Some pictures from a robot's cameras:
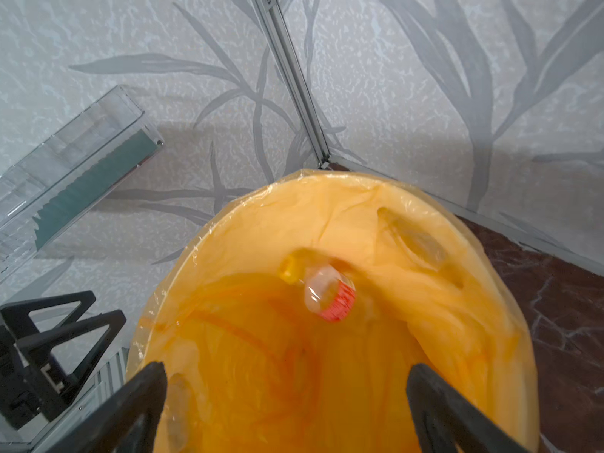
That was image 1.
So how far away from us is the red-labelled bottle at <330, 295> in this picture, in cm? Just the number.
32.6
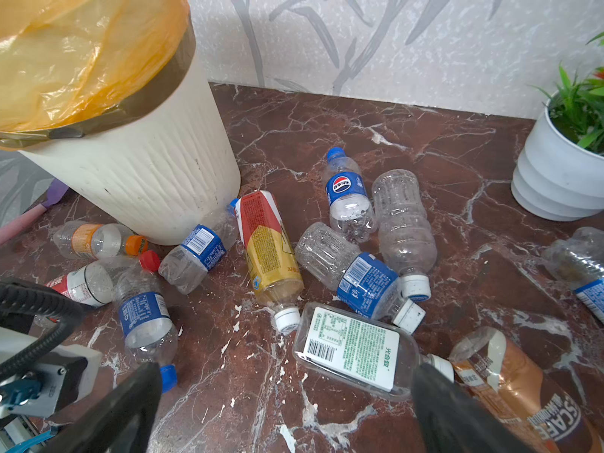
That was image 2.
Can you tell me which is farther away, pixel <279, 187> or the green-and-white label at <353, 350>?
pixel <279, 187>
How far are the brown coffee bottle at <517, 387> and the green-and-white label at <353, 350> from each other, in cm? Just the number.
13.8
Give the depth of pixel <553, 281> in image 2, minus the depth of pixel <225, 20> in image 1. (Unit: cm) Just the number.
-13.8
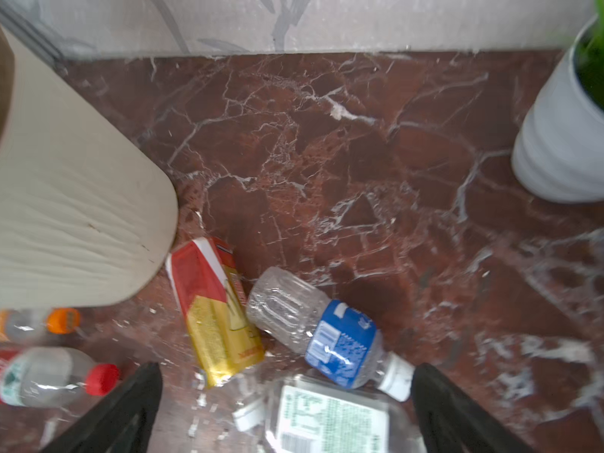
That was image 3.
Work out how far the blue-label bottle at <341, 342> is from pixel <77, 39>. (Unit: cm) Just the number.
78.3
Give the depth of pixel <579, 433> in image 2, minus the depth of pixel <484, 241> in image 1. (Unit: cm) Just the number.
-23.5
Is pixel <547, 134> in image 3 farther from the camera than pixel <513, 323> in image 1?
yes
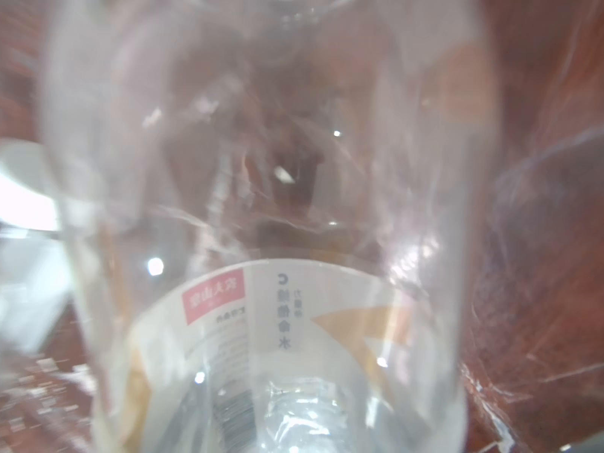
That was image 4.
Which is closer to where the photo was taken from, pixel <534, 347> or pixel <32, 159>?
pixel <32, 159>
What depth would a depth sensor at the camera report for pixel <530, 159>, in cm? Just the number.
11.2
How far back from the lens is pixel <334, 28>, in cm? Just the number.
10.8
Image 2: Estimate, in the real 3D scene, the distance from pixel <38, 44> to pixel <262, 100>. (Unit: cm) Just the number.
46.5
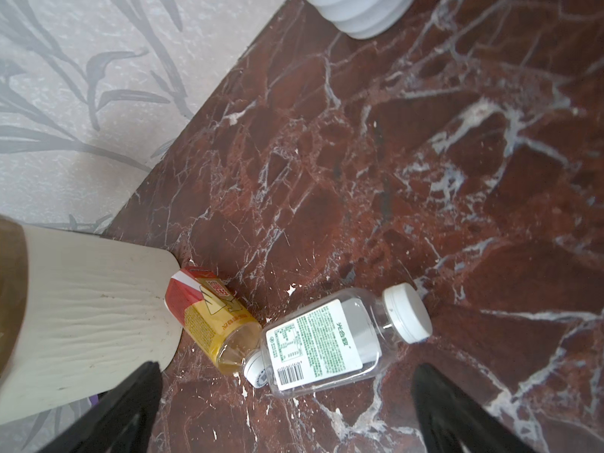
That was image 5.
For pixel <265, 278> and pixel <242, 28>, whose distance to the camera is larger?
pixel <242, 28>
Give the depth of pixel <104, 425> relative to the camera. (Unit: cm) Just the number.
6.1
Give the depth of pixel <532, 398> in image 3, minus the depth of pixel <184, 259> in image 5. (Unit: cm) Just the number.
-20.8
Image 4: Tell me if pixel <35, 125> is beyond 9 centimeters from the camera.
yes
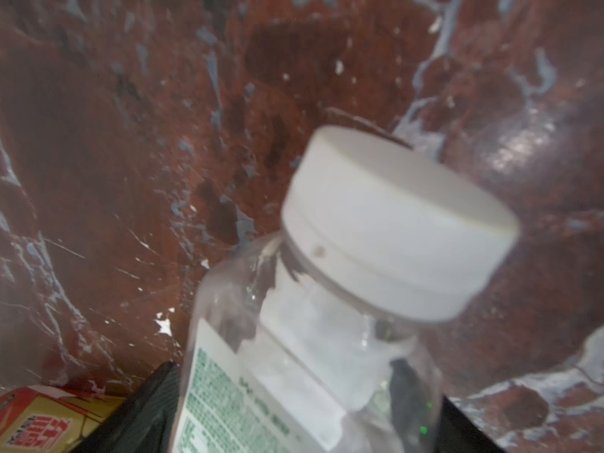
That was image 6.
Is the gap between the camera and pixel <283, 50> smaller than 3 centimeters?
no
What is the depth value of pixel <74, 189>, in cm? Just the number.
9.9
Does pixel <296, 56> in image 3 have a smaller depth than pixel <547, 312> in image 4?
no
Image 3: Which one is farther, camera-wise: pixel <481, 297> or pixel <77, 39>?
pixel <77, 39>
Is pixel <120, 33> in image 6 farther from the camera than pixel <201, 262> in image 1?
no
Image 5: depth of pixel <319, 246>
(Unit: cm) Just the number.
29.0
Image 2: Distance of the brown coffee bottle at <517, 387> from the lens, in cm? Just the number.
23.3
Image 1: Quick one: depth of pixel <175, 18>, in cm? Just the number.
41.9
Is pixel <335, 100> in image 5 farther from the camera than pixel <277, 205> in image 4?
yes
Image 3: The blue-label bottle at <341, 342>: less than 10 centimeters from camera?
no
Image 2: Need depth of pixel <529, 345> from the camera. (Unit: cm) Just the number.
29.9
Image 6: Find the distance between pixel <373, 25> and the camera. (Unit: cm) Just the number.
6.6
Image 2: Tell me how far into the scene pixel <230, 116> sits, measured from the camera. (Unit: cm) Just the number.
59.1
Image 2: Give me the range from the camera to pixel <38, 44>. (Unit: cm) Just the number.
17.5
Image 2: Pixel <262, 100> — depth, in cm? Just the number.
60.2
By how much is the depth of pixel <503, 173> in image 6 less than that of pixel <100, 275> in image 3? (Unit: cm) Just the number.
19.1
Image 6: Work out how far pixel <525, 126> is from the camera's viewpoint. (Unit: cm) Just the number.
7.2
